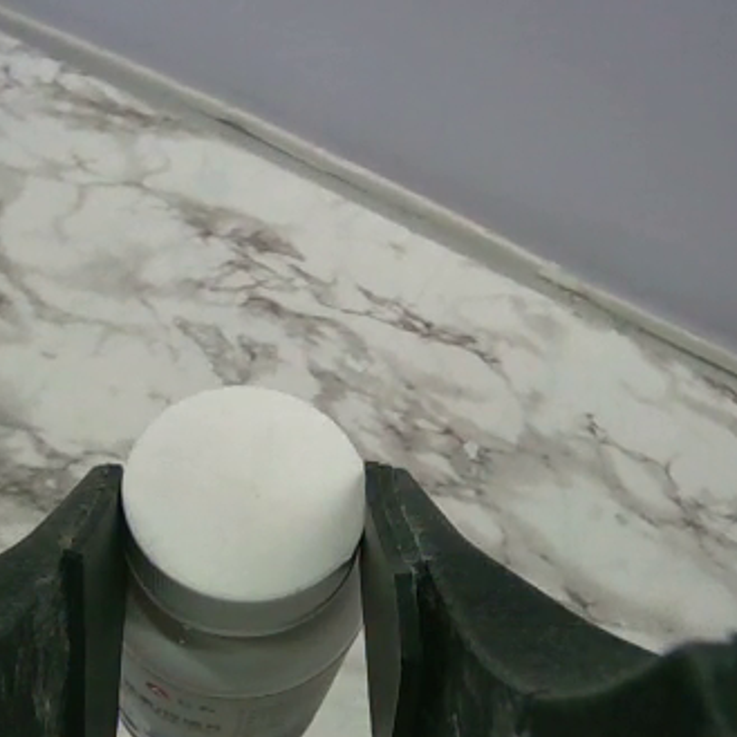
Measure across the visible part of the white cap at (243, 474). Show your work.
Actual span ≈ 4.0 cm
Endpoints: (243, 388), (243, 632)
Span in pixels = 632 - 388 = 244 px
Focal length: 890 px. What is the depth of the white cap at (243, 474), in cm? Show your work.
Depth = focal length · actual span / span in pixels = 890 · 4.0 / 244 = 14.6 cm
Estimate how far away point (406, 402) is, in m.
0.520
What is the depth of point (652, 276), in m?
0.586
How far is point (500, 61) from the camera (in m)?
0.541
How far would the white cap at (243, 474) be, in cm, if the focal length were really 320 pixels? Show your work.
Depth = focal length · actual span / span in pixels = 320 · 4.0 / 244 = 5.2 cm
